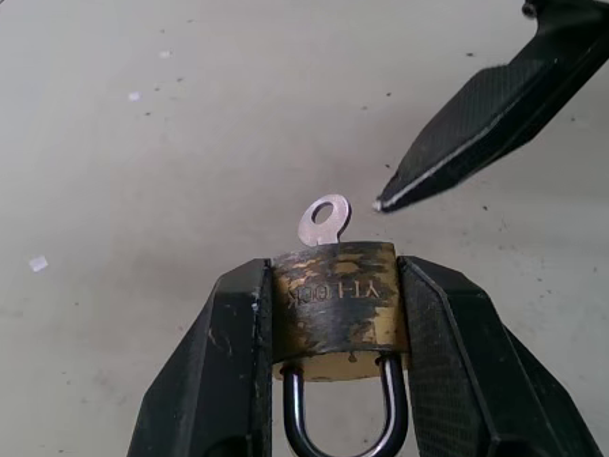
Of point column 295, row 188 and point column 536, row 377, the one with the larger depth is point column 295, row 188.
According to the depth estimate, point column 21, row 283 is 6.2 inches from the camera.
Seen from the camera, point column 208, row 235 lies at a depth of 6.8 inches.
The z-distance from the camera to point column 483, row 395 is 2.4 inches.
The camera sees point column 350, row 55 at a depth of 9.7 inches.
